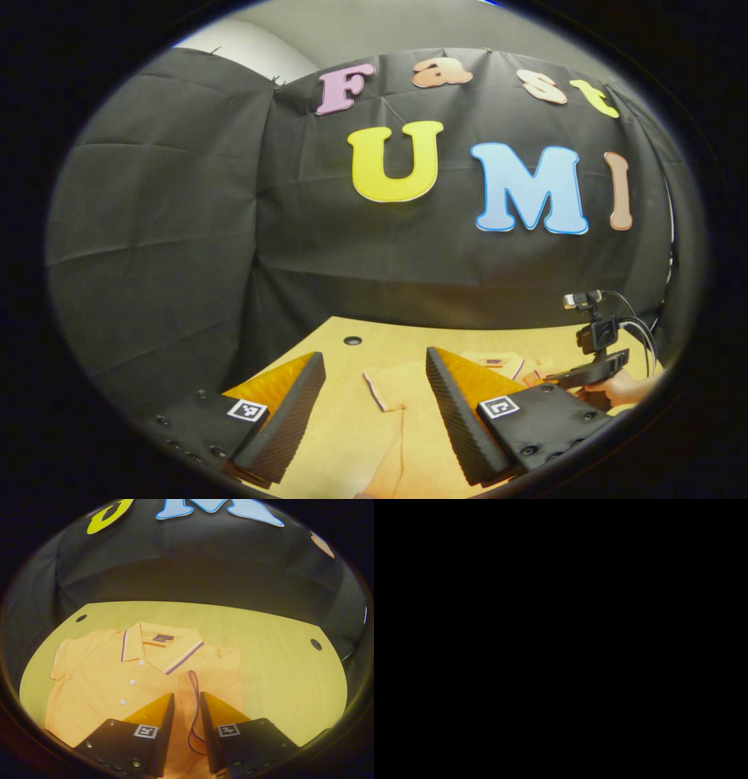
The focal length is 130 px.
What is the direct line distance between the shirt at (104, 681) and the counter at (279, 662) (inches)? About 12 inches
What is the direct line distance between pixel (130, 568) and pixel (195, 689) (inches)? About 16 inches
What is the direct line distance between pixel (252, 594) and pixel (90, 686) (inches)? About 18 inches
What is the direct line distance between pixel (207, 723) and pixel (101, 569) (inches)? About 21 inches
